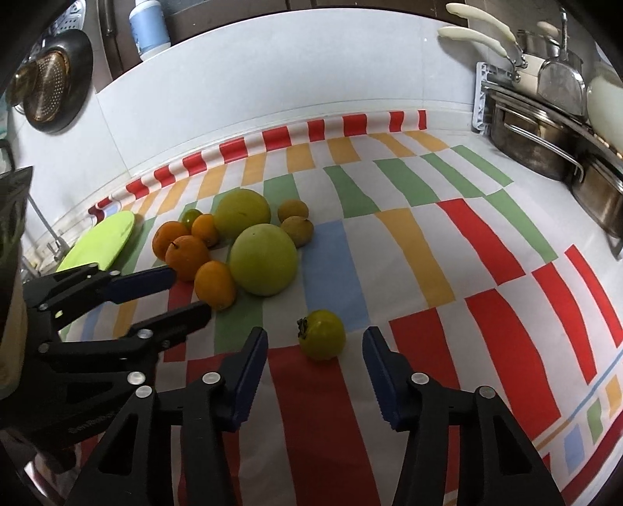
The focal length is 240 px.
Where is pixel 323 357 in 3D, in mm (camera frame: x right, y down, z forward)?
(5, 49, 126)

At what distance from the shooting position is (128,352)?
78mm

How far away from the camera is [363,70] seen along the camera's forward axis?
0.298 m

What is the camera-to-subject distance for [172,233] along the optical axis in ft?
0.648

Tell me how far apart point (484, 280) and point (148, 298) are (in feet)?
0.957

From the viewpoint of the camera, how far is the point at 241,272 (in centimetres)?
15.5

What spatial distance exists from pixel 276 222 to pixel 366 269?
0.104 m

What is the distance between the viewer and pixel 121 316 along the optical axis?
0.583 ft

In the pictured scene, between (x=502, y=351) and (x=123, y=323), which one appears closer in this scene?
(x=502, y=351)

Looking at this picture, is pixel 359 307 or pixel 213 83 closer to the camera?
pixel 359 307

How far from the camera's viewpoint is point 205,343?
153mm

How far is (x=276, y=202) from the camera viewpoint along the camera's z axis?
0.829ft

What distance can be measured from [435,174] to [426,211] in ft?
0.284

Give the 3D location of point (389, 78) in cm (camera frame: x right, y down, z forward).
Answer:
(13.2, -33.5, 31.0)

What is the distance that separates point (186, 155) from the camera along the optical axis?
0.341m

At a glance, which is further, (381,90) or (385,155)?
(381,90)

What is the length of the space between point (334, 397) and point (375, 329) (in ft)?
0.160

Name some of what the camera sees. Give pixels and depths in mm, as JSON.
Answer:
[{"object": "yellow-green persimmon", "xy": [322, 334], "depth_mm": 123}, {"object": "checkered cloth", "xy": [487, 273], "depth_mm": 155}]
